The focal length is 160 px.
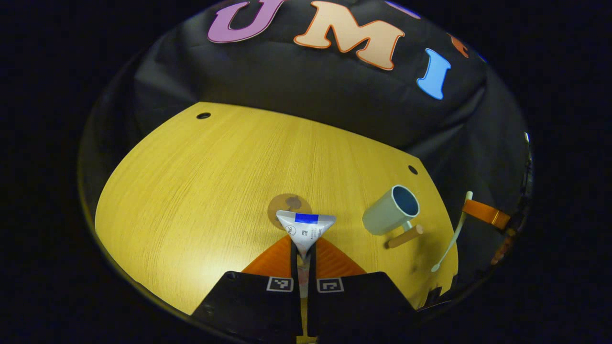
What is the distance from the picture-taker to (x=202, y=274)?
0.14 meters

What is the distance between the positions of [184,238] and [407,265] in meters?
0.43

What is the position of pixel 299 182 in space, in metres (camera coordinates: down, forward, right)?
(0.015, 0.310, -0.015)

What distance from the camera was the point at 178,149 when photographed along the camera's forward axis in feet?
0.92

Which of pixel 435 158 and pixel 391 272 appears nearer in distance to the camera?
pixel 391 272

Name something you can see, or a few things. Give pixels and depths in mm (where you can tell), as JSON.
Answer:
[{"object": "wooden handle", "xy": [405, 236], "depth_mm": 204}, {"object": "white toothpaste tube", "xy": [306, 228], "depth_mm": 117}, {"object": "toothbrush", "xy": [460, 224]}, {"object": "wooden desktop", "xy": [201, 191], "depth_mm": 234}, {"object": "pale blue cup", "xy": [391, 217], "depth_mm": 214}, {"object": "round wooden coaster", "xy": [282, 205], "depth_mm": 263}]

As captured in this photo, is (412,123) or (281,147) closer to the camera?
(281,147)

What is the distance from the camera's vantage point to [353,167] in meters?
0.39

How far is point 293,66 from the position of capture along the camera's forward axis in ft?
1.26

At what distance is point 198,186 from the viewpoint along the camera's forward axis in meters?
0.24

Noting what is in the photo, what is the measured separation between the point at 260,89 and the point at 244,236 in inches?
20.96

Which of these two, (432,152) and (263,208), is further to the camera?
(432,152)

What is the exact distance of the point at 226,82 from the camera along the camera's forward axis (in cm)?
41.5

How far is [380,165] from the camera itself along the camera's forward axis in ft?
1.43

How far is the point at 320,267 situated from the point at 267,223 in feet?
0.55

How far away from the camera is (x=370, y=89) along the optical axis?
42.9 cm

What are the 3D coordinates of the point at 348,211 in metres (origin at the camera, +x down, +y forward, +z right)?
(0.080, 0.288, 0.082)

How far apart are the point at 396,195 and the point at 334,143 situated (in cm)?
27.5
